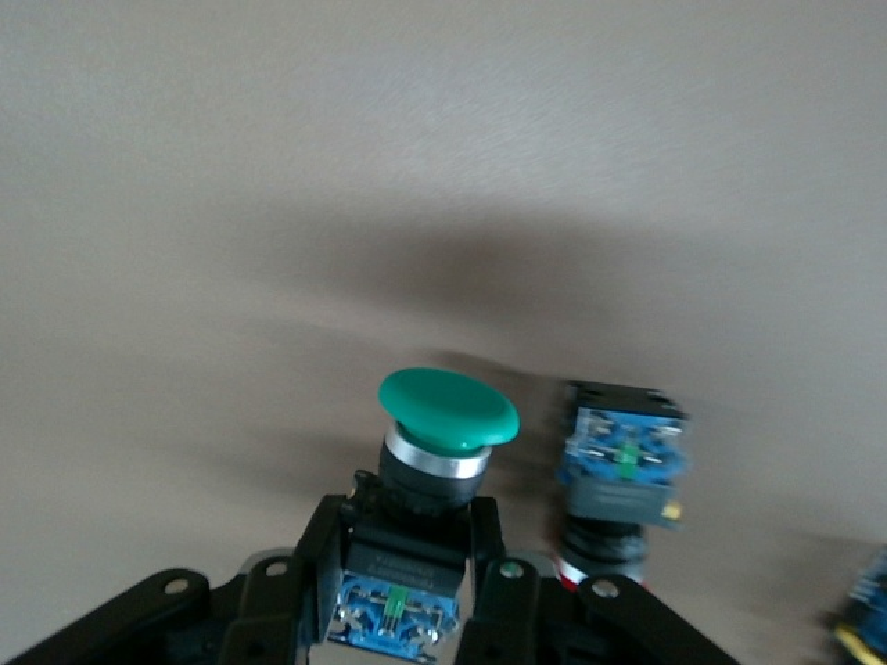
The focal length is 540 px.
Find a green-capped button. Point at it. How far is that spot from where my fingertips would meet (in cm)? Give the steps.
Where the fingertips would meet: at (411, 529), depth ≈ 16.4 cm
Green-capped button: at (451, 414), depth ≈ 13.5 cm
Ahead = object depth - fingertip depth = 13.5 - 16.4 = -2.9 cm
Right of the fingertips ≈ 1.2 cm
Down from the fingertips ≈ -4.0 cm
Total distance = sqrt(ahead^2 + right^2 + down^2) = sqrt((-2.9)^2 + 1.2^2 + (-4.0)^2) = 5.1 cm
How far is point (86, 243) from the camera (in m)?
0.202
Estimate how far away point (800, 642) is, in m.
0.208
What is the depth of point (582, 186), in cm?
17.7
